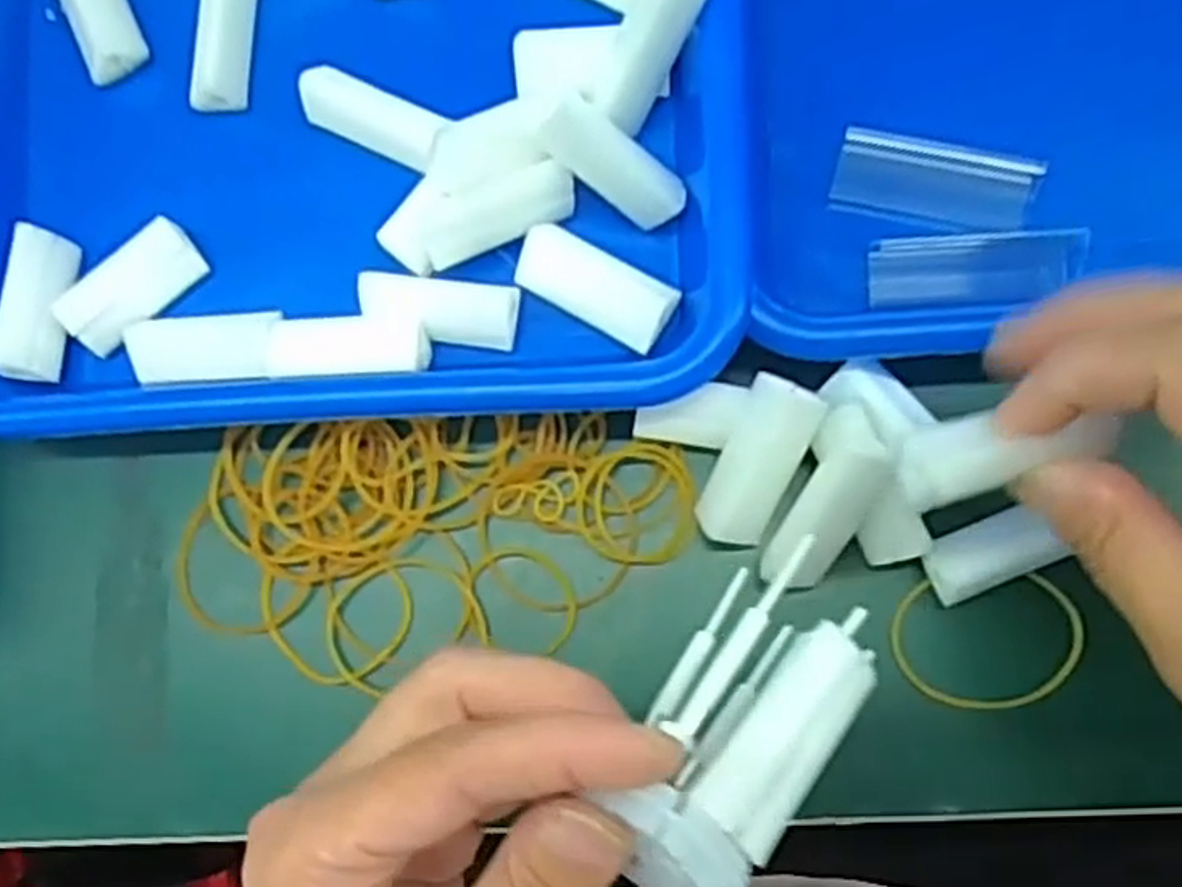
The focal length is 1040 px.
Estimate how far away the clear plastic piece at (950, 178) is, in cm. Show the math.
Opposite edges: (835, 165), (1034, 201)
Physical size ≈ 5.7 cm
Size in pixels = sqrt((1034 - 835)^2 + (201 - 165)^2) = 202 px
Distance from the camera = focal length * physical size / size in pixels = 1040 * 5.7 / 202 = 29.3 cm
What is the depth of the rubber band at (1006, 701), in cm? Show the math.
Opposite edges: (886, 635), (1087, 635)
Physical size ≈ 5.5 cm
Size in pixels = 1087 - 886 = 201 px
Distance from the camera = focal length * physical size / size in pixels = 1040 * 5.5 / 201 = 28.5 cm
